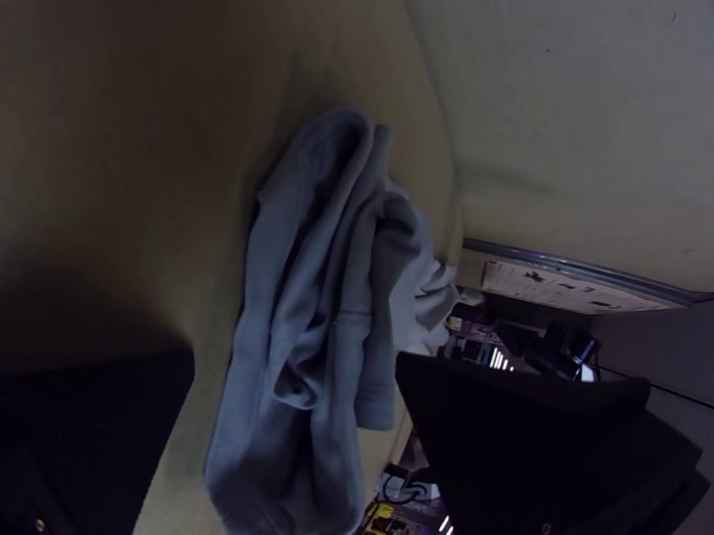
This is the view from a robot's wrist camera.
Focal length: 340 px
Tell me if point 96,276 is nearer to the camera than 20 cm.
Yep.
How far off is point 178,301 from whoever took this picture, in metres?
0.093
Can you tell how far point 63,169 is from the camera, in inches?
2.0
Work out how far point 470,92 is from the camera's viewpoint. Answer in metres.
0.384
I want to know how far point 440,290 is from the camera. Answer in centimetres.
55.6
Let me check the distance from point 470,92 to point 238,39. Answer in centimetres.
38.0
